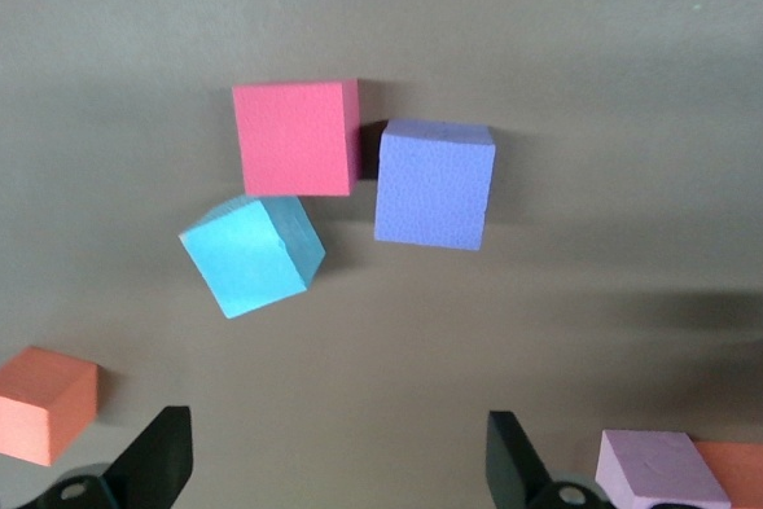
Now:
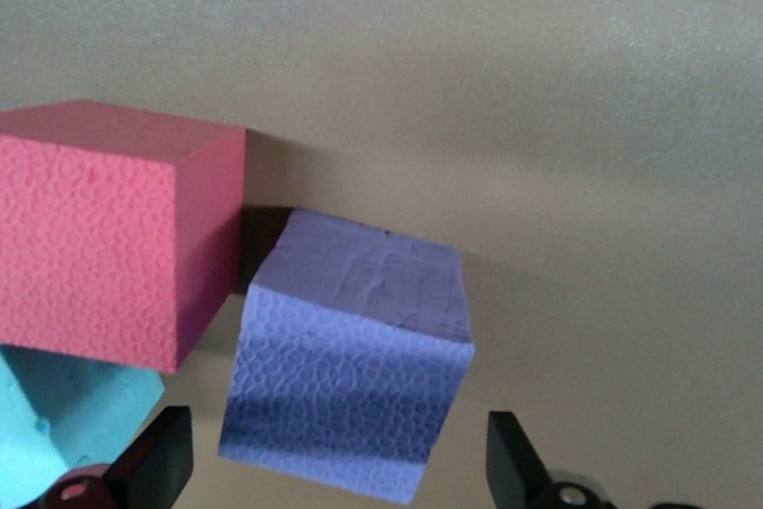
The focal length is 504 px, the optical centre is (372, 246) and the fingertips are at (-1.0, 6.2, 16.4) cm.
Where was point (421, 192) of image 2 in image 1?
[458, 95]
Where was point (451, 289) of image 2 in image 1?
[482, 134]
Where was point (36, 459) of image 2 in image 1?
[279, 264]
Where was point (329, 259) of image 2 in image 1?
[416, 128]
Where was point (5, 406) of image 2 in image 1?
[263, 234]
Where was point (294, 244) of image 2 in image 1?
[396, 125]
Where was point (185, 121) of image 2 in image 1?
[327, 78]
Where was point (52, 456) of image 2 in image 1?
[288, 261]
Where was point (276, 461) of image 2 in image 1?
[404, 235]
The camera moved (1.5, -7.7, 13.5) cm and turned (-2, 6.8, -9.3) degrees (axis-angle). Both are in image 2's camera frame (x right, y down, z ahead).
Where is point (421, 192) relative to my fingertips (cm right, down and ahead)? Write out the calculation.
Match in image 1: (458, 95)
Lens distortion: small
With the camera's turn undone = (458, 95) rotated by (2, -6.8, 9.3) degrees = (423, 89)
Shift in y = 89 − 192 = -103 px
Pixels from centre = 89 − 246 = -157 px
Depth = (focal length × move down − pixels from centre × move ahead) / shift = (504 × (-7.7) − (-157) × 13.5) / (-103) = (-3880.8 − (-2119.5)) / (-103) = -1761.3 / (-103) = 17.1 cm
Right of the camera = (x − centre x) × depth / focal length = (421 − 372) × 17.1 / 504 = 1.7 cm
Down from the camera = (y − centre y) × depth / focal length = (192 − 246) × 17.1 / 504 = -1.8 cm
Offset = (right, down, depth) − fingertips = (1.7, -1.8, 17.1) − (-1.0, 6.2, 16.4) = (2.7, -8.0, 0.7) cm
Between the fingers? no
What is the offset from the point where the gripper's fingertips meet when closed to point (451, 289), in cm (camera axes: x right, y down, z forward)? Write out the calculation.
Match in image 1: (482, 134)
Lens distortion: small
With the camera's turn undone = (482, 134) rotated by (2, -6.8, 9.3) degrees = (439, 132)
Shift in y = 132 − 289 = -157 px
Pixels from centre = 132 − 246 = -114 px
Depth = (focal length × move down − pixels from centre × move ahead) / shift = (504 × (-7.7) − (-114) × 13.5) / (-157) = (-3880.8 − (-1539)) / (-157) = -2341.8 / (-157) = 14.9 cm
Right of the camera = (x − centre x) × depth / focal length = (451 − 372) × 14.9 / 504 = 2.3 cm
Down from the camera = (y − centre y) × depth / focal length = (289 − 246) × 14.9 / 504 = 1.3 cm
Offset = (right, down, depth) − fingertips = (2.3, 1.3, 14.9) − (-1.0, 6.2, 16.4) = (3.3, -4.9, -1.5) cm
Between the fingers? no
